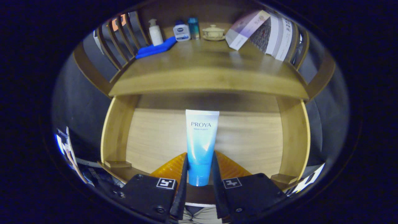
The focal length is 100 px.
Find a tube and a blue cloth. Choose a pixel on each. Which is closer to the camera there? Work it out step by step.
Tube: pixel (200, 143), depth ≈ 11.7 cm
Blue cloth: pixel (155, 49), depth ≈ 24.8 cm
Compare the depths: 11.7 < 24.8
Closer to the camera: tube
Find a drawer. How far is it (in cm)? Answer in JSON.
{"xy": [117, 130], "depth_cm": 21.4}
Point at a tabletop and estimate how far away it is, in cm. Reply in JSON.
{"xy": [205, 75], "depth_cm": 17.8}
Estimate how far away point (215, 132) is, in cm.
11.7
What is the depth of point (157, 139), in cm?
25.8
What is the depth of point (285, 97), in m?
0.15
